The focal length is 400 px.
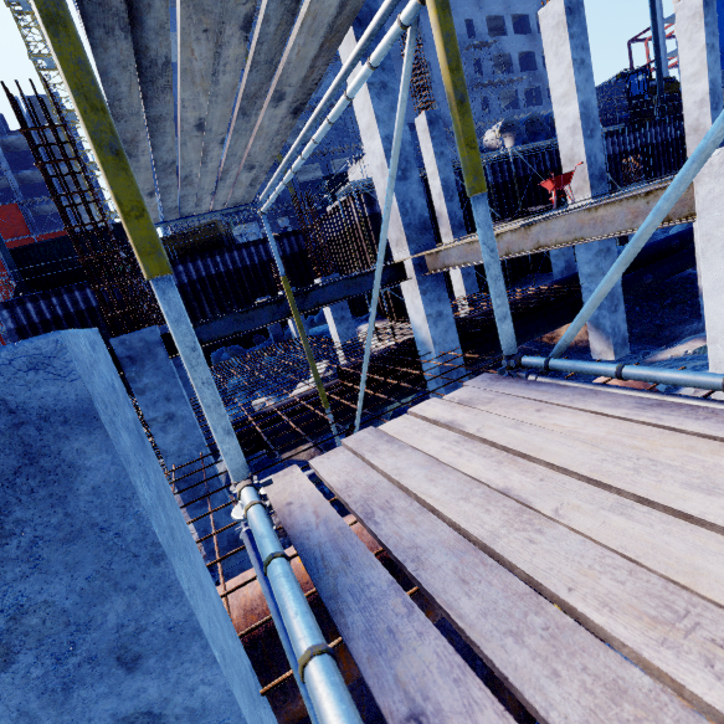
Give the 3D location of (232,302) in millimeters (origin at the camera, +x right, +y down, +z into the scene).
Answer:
(-7358, -3366, 22650)

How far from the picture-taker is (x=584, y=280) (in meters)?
9.94

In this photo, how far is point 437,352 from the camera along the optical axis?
772 cm

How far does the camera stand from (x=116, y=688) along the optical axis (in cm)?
128

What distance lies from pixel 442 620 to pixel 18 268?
25.3m

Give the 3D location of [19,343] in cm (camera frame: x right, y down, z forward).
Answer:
(-96, -5, 110)

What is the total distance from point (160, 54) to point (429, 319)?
6.09m

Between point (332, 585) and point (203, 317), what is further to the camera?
point (203, 317)

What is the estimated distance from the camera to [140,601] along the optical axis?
1.29m

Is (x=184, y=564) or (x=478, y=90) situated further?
(x=478, y=90)

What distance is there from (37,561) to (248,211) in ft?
133

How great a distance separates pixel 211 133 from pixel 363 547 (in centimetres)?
310

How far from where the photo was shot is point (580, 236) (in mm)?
4653

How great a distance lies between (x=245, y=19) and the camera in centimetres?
192

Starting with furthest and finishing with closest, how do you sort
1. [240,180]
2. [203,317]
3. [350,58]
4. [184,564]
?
[203,317], [240,180], [350,58], [184,564]

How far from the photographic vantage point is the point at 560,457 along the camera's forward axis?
4.13ft

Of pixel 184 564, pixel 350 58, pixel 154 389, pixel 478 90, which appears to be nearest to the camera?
pixel 184 564

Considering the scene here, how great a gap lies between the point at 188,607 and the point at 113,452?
0.61 metres

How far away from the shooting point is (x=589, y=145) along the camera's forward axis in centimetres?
893

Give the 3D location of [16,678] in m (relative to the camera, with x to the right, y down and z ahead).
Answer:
(-1.03, 0.95, 1.16)

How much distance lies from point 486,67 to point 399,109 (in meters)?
57.5

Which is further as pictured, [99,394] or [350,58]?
[350,58]

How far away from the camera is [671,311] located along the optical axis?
14026mm
